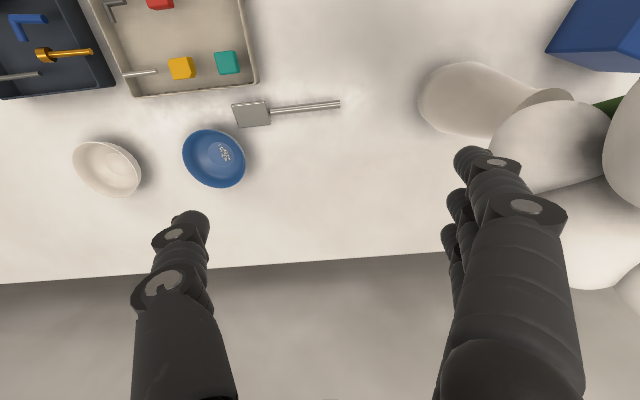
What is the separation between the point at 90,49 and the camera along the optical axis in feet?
1.338

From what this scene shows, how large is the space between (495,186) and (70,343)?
124.9 centimetres

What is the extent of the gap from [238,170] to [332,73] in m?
0.284

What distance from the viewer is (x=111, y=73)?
463 mm

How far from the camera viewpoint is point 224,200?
60.6 cm

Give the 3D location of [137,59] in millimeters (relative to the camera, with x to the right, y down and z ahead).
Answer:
(-339, -261, 451)

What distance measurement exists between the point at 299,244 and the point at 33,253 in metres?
0.769

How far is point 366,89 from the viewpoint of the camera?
18.81 inches

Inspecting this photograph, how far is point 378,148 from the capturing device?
537mm

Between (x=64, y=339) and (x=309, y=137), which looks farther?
(x=64, y=339)

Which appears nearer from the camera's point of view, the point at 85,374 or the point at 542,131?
the point at 542,131

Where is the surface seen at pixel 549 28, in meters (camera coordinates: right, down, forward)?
(0.404, -0.302, 0.427)

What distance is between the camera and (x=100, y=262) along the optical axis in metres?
0.714

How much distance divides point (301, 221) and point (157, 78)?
0.427 meters

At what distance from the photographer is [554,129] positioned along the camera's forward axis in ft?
0.536

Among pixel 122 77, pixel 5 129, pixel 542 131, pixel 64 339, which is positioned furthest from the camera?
pixel 64 339

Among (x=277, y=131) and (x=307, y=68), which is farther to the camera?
(x=277, y=131)

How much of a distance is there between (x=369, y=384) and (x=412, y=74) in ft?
2.395

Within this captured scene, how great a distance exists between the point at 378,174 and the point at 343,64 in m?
0.243

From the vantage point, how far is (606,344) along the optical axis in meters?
0.641

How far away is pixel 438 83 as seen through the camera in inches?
16.03

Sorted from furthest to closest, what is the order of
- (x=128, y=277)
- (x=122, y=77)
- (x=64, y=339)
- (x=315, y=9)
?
(x=128, y=277), (x=64, y=339), (x=122, y=77), (x=315, y=9)

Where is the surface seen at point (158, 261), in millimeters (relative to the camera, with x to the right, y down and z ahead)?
(-66, 25, 99)
